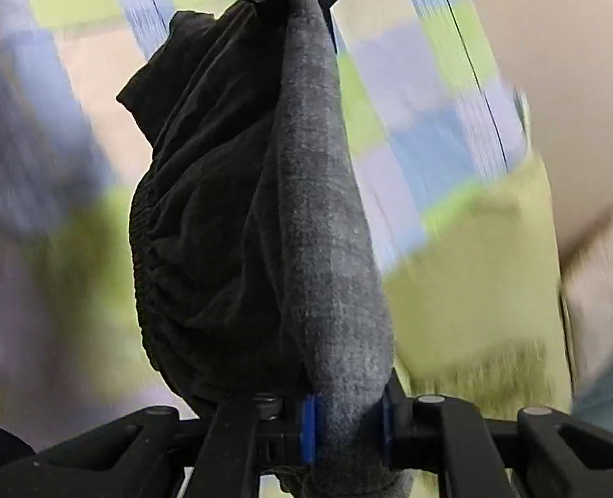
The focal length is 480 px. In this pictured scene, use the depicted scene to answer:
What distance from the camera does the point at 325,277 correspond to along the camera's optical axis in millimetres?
120

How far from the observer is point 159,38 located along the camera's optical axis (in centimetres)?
56.1

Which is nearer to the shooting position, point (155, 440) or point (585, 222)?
point (155, 440)

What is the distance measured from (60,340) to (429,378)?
0.971 meters

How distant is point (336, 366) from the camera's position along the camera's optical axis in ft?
0.372

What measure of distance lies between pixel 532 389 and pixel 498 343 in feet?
0.463

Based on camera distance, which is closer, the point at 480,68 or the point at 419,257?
the point at 480,68

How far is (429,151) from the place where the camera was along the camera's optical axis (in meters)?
0.890

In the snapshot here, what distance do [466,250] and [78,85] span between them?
818 millimetres

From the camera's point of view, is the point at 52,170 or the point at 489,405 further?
the point at 489,405

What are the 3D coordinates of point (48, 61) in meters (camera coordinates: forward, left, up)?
(0.375, 0.233, 0.166)

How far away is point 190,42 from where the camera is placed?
0.222 meters

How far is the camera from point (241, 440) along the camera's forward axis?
79 millimetres

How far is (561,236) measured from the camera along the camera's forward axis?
4.295ft

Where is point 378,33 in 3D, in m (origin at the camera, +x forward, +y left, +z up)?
(0.806, -0.121, 0.381)

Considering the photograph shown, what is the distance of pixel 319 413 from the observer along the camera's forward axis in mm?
111

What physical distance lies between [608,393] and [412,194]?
1.084m

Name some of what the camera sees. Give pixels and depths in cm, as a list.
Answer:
- grey garment (309, 231): 12.1 cm
